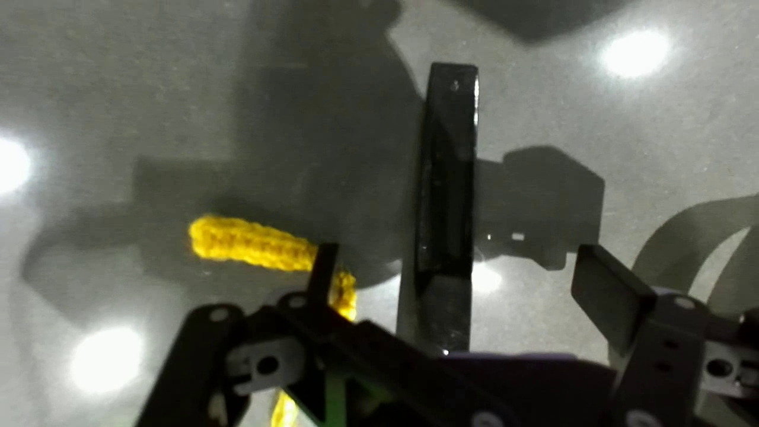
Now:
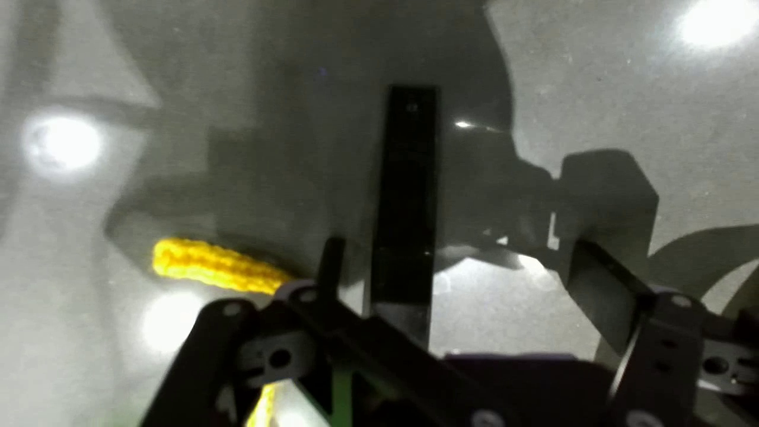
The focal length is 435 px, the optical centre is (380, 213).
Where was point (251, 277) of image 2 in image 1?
[296, 256]
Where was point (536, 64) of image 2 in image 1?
[564, 49]
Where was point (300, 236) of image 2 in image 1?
[342, 216]
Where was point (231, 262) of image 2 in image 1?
[275, 241]
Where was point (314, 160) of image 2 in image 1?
[358, 139]
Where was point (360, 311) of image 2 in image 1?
[398, 290]
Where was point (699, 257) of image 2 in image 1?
[699, 228]
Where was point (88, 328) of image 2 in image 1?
[111, 321]
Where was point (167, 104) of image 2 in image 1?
[214, 81]
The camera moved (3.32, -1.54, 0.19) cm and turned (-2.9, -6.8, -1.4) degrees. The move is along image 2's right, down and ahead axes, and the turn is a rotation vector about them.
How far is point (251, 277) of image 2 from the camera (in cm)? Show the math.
Match in image 1: (296, 256)
Lens distortion: small
Without the rotation = (296, 256) rotated by (2.9, 6.8, 1.4) degrees = (348, 232)
Disparity in x = 348 - 251 = 97 px
Pixels from centre = 348 - 380 = -32 px
Depth = (focal length · move right - pixels from centre · move ahead) / disparity = (435 · 3.32 - (-32) · 0.19) / 97 = (1444.2 - (-6.08)) / 97 = 1450.28 / 97 = 15.0 cm
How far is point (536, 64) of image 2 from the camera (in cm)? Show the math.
Match in image 1: (564, 49)
Lens distortion: small
Without the rotation = (564, 49) rotated by (2.9, 6.8, 1.4) degrees = (638, 18)
Disparity in x = 638 - 536 = 102 px
Pixels from centre = 638 - 380 = 258 px
Depth = (focal length · move right - pixels from centre · move ahead) / disparity = (435 · 3.32 - 258 · 0.19) / 102 = (1444.2 - 49.02) / 102 = 1395.18 / 102 = 13.7 cm
